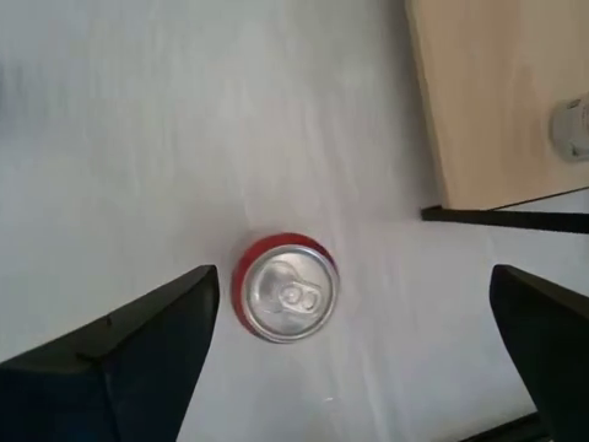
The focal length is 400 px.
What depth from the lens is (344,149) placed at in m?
0.354

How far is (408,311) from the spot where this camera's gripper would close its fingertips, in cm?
27.8

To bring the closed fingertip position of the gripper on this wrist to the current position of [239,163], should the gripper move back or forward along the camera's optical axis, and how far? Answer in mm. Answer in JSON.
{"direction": "forward", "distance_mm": 230}

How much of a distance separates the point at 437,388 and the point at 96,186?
34.9 cm

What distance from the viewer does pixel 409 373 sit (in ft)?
1.192

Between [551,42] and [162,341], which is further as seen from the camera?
[551,42]

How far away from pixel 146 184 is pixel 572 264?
0.423 meters

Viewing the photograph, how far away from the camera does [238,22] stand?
33.8 centimetres

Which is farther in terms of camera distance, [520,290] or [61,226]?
[61,226]

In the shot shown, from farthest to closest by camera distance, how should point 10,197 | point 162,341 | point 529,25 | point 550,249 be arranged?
point 550,249 > point 529,25 > point 10,197 > point 162,341

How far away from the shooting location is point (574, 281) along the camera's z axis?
1.297 ft

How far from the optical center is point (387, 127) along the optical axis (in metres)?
0.361

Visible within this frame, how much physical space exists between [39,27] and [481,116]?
1.178ft

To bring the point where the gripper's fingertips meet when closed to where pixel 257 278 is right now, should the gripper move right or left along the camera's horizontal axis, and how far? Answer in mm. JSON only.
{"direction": "left", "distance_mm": 38}

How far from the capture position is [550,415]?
8.2cm

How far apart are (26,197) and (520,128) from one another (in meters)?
0.406

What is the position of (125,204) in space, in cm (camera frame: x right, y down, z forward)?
(-13.3, -1.3, 32.4)

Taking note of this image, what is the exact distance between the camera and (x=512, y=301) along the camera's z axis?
0.096m

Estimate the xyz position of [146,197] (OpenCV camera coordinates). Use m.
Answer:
(-0.118, -0.019, 0.326)

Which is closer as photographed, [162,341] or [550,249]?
[162,341]

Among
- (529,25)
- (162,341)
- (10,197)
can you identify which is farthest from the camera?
(529,25)

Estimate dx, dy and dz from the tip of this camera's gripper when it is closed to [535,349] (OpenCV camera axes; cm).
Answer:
(3.7, 1.2, -2.1)

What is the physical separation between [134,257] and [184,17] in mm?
200

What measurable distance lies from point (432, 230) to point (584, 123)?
152 millimetres

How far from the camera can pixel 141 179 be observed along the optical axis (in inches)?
12.83

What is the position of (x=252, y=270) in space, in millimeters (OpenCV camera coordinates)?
(-23, 27, 222)

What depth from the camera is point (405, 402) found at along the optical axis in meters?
0.362
